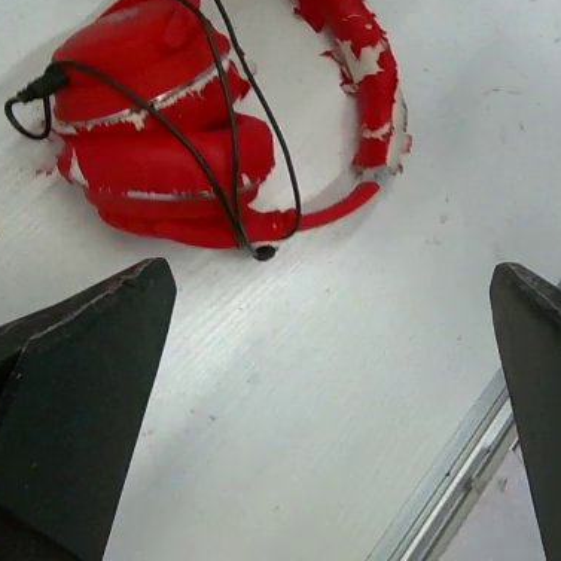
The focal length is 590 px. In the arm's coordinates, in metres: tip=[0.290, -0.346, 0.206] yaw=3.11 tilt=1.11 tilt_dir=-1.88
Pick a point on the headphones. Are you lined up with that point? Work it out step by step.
Headphones: at (148, 81)
Spot straight below the gripper: (177, 285)
Error right in the image ≈ -0.032 m
Error up in the image ≈ 0.083 m
Image right, in the arm's axes = (cos(yaw), sin(yaw)) = (cos(3.11), sin(3.11)) = (-1.000, 0.032)
Image up, in the arm's axes = (-sin(yaw), cos(yaw)) = (-0.032, -1.000)
Move = error right × image right + error up × image up = -0.032 × (-1.000, 0.032) + 0.083 × (-0.032, -1.000) = (0.029, -0.084) m
New position = tip + move = (0.290, -0.346) + (0.029, -0.084) = (0.319, -0.430) m
Length of the move = √(0.029² + (-0.084)²) = 0.089 m
Lined up (within 0.02 m)? 0.089 ≥ 0.02, so no
